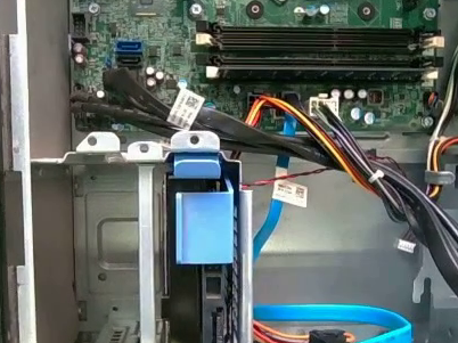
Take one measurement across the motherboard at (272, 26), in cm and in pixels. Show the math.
Actual span ≈ 24.2 cm
Endpoints: (71, 26), (436, 26)
Span in pixels = 436 - 71 = 365 px
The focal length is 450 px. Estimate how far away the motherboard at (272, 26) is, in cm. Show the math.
Distance from the camera = focal length × actual span / span in pixels = 450 × 24.2 / 365 = 29.8 cm
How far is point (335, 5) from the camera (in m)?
0.30
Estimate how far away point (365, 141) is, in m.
0.32
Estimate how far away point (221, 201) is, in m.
0.16
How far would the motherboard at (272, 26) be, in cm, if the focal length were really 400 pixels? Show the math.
Distance from the camera = focal length × actual span / span in pixels = 400 × 24.2 / 365 = 26.5 cm
